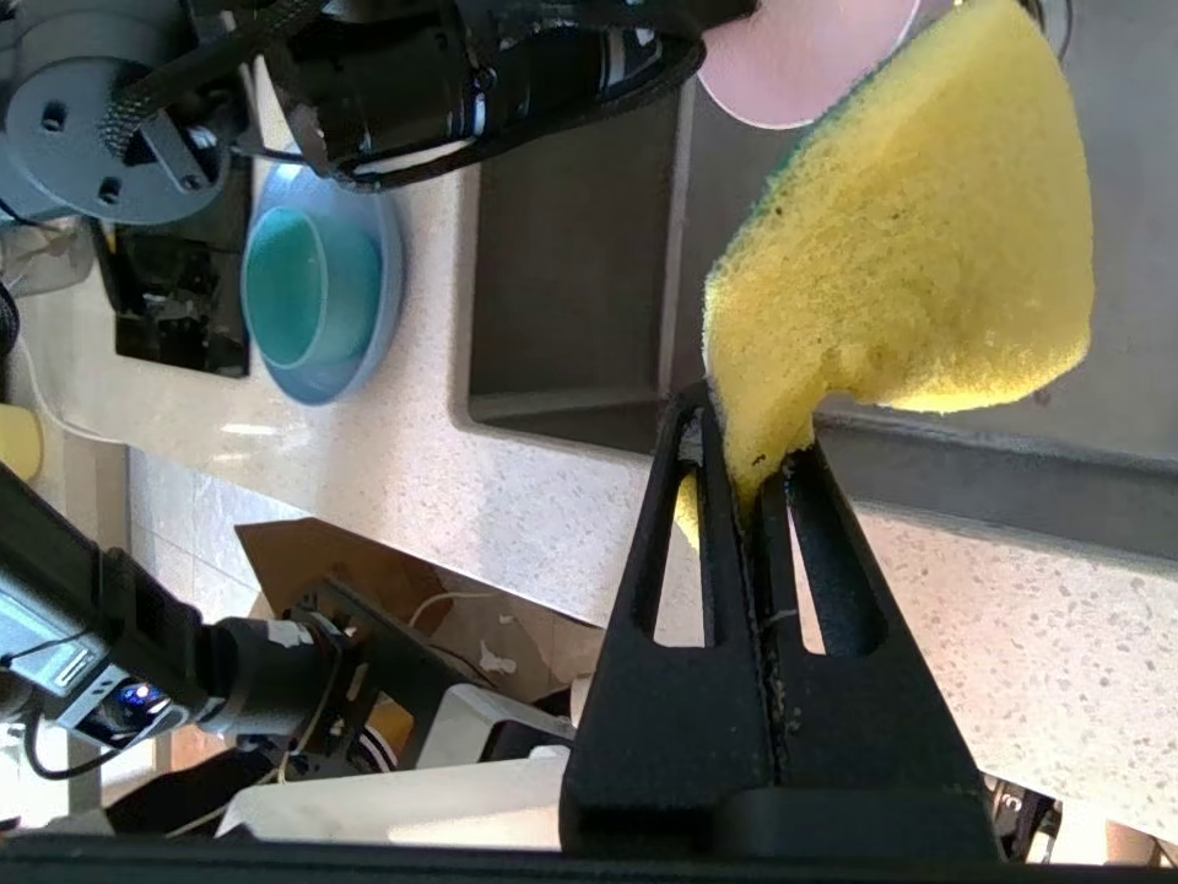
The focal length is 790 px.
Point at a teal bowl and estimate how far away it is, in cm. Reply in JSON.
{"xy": [309, 262], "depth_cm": 55.8}
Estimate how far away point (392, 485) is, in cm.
57.5
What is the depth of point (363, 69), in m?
0.273
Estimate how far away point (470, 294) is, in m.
0.539
